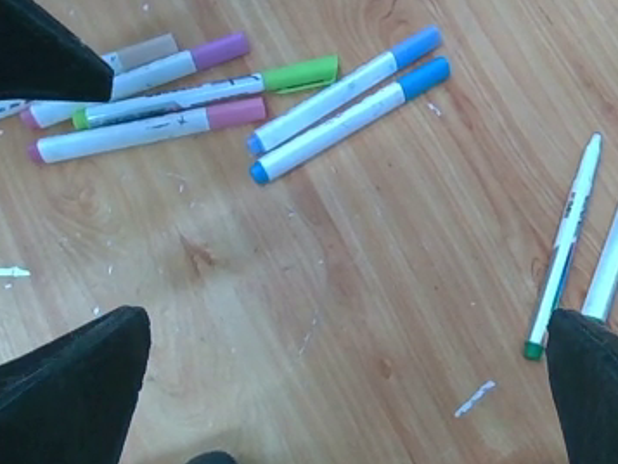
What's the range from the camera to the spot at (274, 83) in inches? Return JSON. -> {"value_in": 14.3}
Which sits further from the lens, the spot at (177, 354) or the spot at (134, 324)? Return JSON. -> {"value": "spot at (177, 354)"}
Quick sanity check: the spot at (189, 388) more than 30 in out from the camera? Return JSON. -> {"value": false}
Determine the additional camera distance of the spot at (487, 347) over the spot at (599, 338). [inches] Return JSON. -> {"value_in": 8.7}
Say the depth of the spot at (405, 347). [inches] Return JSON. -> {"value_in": 13.4}
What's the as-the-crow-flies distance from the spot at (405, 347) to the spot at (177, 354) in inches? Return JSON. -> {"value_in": 4.5}
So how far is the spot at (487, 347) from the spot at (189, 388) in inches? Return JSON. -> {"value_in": 5.9}
